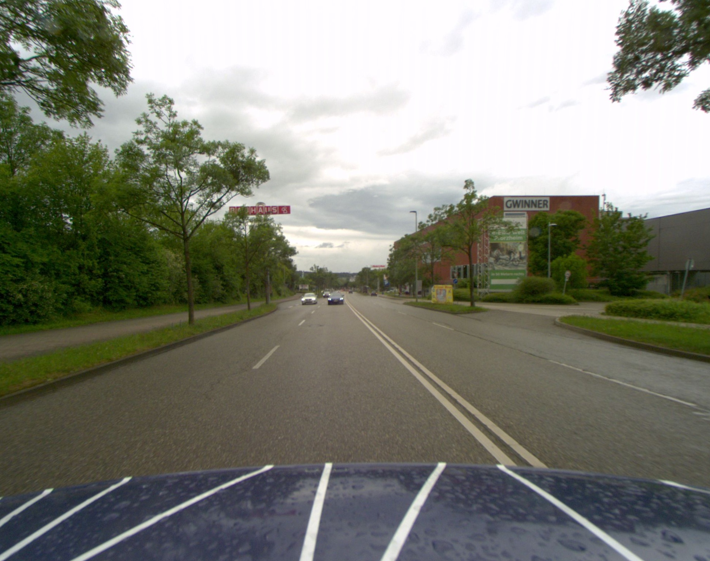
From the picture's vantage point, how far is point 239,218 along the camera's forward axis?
22.2 metres

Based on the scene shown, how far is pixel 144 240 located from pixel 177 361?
17938 mm

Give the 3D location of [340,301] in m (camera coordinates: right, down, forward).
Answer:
(-1.90, 2.56, 40.05)

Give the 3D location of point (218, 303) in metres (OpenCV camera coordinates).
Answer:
(-14.26, 2.40, 33.81)

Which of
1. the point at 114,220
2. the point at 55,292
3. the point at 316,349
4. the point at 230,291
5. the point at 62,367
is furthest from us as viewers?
the point at 230,291

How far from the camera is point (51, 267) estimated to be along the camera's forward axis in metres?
14.7

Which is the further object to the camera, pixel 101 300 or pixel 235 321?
pixel 101 300

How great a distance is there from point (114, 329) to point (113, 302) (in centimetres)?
656

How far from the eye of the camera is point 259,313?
899 inches

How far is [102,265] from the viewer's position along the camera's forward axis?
1886cm

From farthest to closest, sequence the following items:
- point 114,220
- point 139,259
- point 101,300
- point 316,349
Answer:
point 139,259 → point 114,220 → point 101,300 → point 316,349

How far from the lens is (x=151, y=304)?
22997 mm

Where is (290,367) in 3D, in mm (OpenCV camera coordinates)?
(-1479, 1964, 7455)

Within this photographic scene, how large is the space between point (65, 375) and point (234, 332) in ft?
27.1

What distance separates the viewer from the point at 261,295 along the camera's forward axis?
174 feet

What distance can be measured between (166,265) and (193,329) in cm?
1469

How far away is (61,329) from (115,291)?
6.12 metres

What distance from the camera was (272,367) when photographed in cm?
740

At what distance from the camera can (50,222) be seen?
49.2ft

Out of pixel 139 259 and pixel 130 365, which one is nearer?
pixel 130 365

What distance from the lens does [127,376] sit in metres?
6.93

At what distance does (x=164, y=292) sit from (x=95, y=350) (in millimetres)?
16358

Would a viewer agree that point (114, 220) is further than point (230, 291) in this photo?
No
